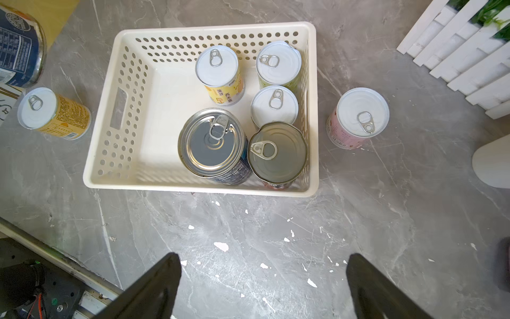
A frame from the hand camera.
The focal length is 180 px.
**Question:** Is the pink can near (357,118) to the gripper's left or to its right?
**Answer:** right

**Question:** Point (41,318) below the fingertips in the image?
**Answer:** yes

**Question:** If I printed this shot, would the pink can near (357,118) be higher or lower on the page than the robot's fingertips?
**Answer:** higher

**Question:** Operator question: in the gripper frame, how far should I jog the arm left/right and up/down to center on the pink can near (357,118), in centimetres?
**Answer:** right by 14.6 centimetres / up by 2.1 centimetres

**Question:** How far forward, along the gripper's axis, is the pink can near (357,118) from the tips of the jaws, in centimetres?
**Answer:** ~20.4 centimetres

